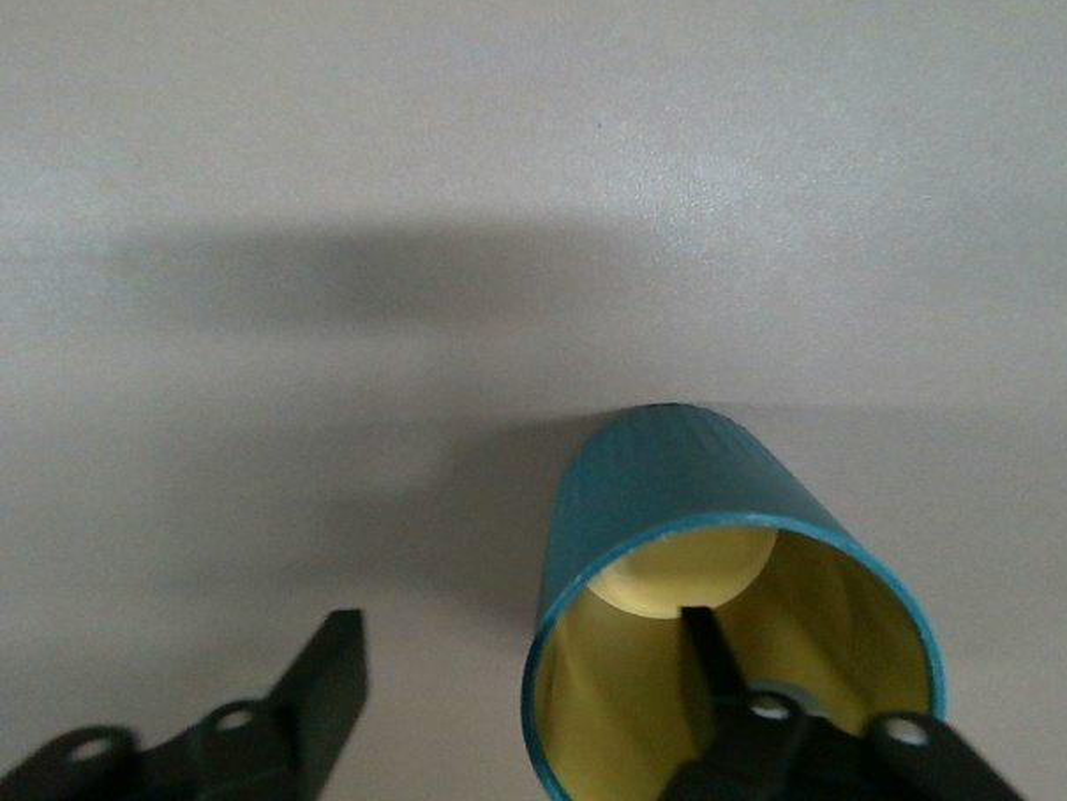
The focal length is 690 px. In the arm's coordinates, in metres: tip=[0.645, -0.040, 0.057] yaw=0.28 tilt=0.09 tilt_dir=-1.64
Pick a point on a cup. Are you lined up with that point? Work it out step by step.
Cup: pixel (697, 563)
Spot straight below the gripper: (523, 628)
Offset right in the picture ≈ 0.052 m
Offset up in the picture ≈ -0.013 m, after correcting for the viewing angle (in raw pixels, the point is above the landing spot)
Picture right, in the arm's axes = (cos(yaw), sin(yaw)) = (cos(0.28), sin(0.28)) = (0.961, 0.276)
Picture up, in the arm's axes = (-sin(yaw), cos(yaw)) = (-0.276, 0.961)
Move = offset right * picture right + offset up * picture up = 0.052 * (0.961, 0.276) + (-0.013) * (-0.276, 0.961) = (0.054, 0.002) m
Target = tip + move = (0.645, -0.040) + (0.054, 0.002) = (0.699, -0.038) m
Distance to move = sqrt(0.054^2 + 0.002^2) = 0.054 m
Lined up (within 0.02 m)? 0.054 >= 0.02, so no
